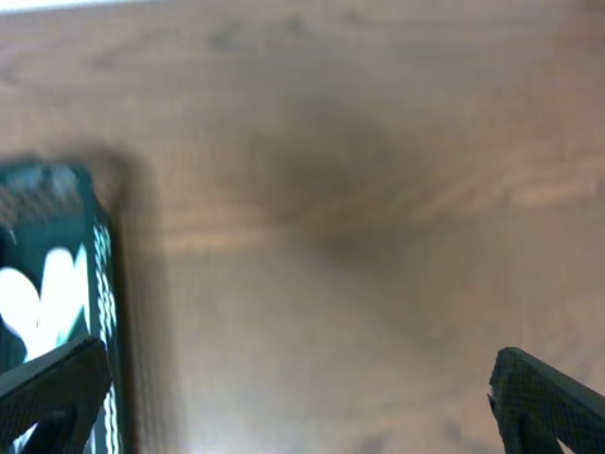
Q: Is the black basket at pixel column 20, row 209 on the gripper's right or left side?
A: left
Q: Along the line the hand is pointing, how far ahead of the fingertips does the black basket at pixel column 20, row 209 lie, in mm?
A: Approximately 259 millimeters.
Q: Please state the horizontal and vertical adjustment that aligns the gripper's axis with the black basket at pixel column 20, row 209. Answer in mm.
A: 246 millimeters to the left; 66 millimeters down.
